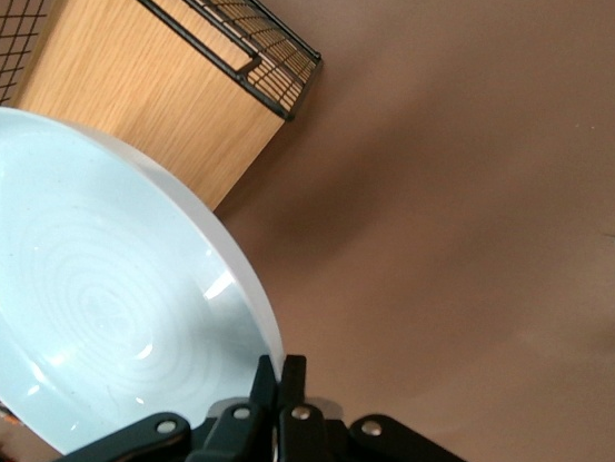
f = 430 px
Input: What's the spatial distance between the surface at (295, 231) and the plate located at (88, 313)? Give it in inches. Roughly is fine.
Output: 13in
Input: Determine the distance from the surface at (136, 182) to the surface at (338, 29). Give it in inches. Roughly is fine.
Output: Around 12in, point to point.
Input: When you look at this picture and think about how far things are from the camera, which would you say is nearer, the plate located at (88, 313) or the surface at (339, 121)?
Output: The plate located at (88, 313) is nearer.
